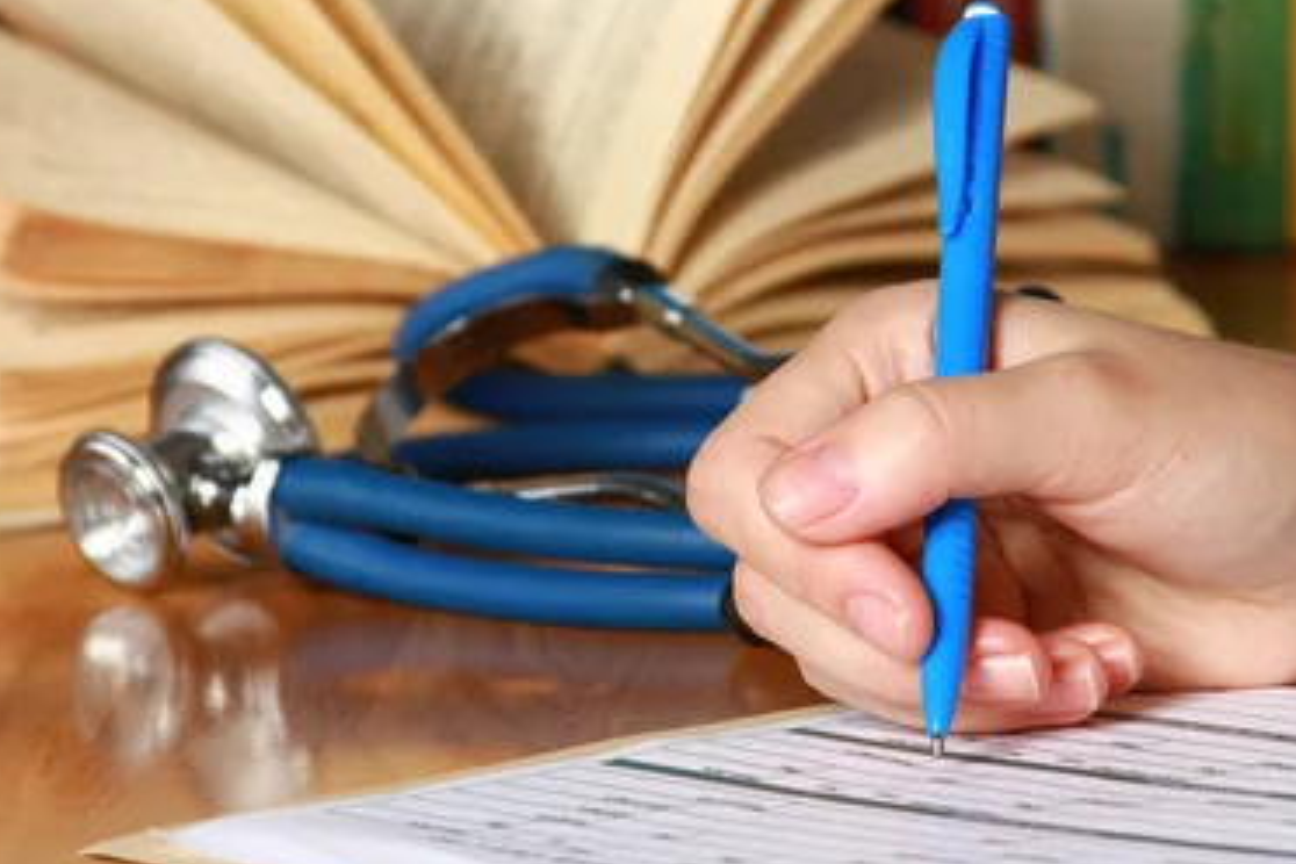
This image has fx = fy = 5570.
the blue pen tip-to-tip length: 0.121 metres
